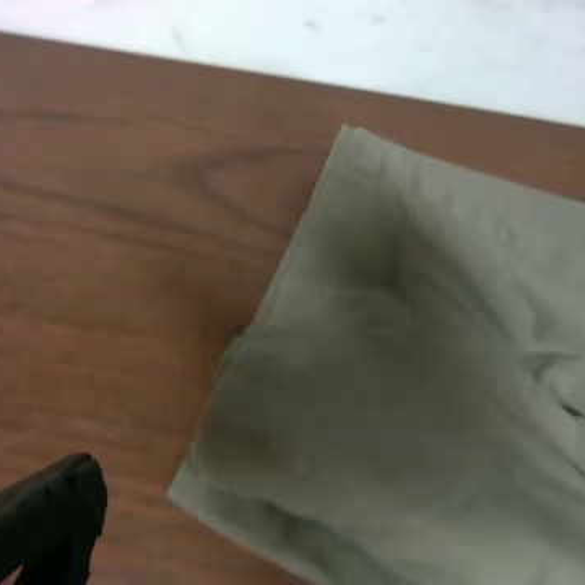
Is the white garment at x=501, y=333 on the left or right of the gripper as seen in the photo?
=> The side of the gripper that the white garment at x=501, y=333 is on is the right.
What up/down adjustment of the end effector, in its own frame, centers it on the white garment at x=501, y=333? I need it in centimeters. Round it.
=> The TCP, moving up or down in the gripper frame to center on the white garment at x=501, y=333, needs to go 8 cm down.
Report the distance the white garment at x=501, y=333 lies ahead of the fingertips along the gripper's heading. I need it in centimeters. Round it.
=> Only counting the approach direction, the white garment at x=501, y=333 is forward of the fingertip plane by 19 cm.
